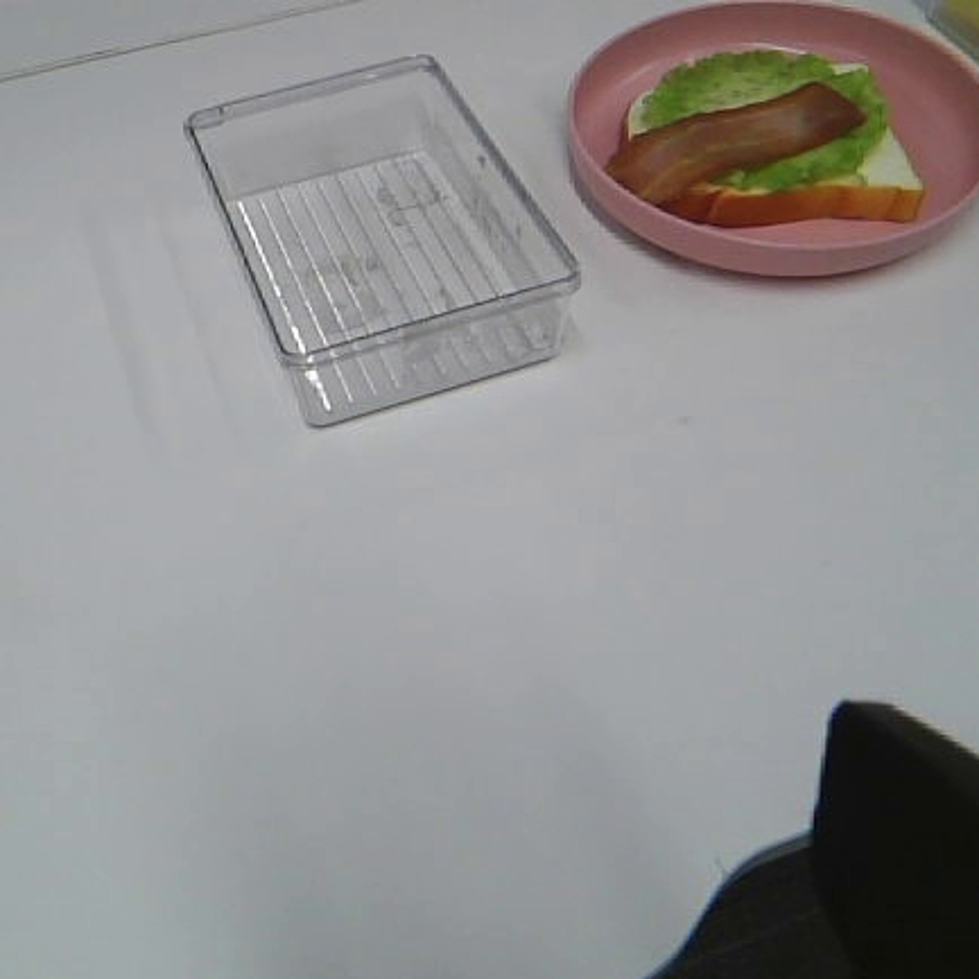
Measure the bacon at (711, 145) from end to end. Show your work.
True size ≈ 12.1 cm
Endpoints: (618, 180), (845, 97)
Size in the image = √((845 − 618)² + (180 − 97)²) = 242 px
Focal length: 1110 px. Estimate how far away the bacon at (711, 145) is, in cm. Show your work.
Distance from the camera = focal length × true size ÷ size in the image = 1110 × 12.1 ÷ 242 = 55.5 cm
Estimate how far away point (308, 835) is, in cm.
37.4
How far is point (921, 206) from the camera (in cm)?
54.4
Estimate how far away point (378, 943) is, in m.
0.351
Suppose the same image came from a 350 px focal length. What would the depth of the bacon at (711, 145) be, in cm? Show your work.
Distance from the camera = focal length × true size ÷ size in the image = 350 × 12.1 ÷ 242 = 17.5 cm
